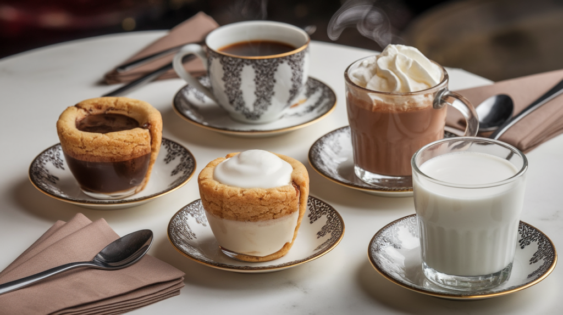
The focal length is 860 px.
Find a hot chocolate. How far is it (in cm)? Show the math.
Pixel: (396, 112)
Edge pixels: (377, 185), (413, 47)
Size in pixels = √((413 − 377)² + (185 − 47)²) = 143 px
Actual size ≈ 11.5 cm
Depth = focal length × actual size / size in pixels = 860 × 11.5 / 143 = 69.2 cm
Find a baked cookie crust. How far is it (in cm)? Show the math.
Pixel: (256, 200)
Edge pixels: (200, 195), (305, 204)
Size in pixels = √((305 − 200)² + (204 − 195)²) = 105 px
Actual size ≈ 7.3 cm
Depth = focal length × actual size / size in pixels = 860 × 7.3 / 105 = 59.8 cm
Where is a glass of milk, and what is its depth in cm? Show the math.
Pixel: (468, 210)
Edge pixels: (466, 290), (469, 137)
Size in pixels = √((469 − 466)² + (290 − 137)²) = 153 px
Actual size ≈ 10.1 cm
Depth = focal length × actual size / size in pixels = 860 × 10.1 / 153 = 56.8 cm
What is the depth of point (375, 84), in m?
0.68
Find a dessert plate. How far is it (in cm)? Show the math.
Pixel: (412, 276)
Edge pixels: (368, 255), (553, 265)
Size in pixels = √((553 − 368)² + (265 − 255)²) = 185 px
Actual size ≈ 12.7 cm
Depth = focal length × actual size / size in pixels = 860 × 12.7 / 185 = 59.0 cm
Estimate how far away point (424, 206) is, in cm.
56.7
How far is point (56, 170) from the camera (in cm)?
72.2
